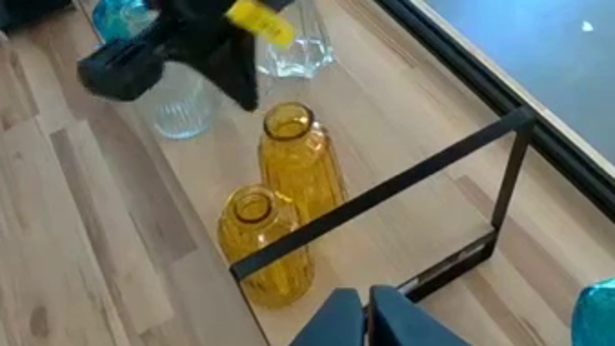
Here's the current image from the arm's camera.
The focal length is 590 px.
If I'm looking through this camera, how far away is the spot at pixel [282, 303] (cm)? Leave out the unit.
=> 42.8
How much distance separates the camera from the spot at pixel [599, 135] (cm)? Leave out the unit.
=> 162.0
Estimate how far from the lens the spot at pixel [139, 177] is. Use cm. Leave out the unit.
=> 60.0
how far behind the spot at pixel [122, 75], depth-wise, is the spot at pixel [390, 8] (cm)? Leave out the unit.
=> 35.8
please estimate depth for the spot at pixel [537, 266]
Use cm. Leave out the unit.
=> 48.8
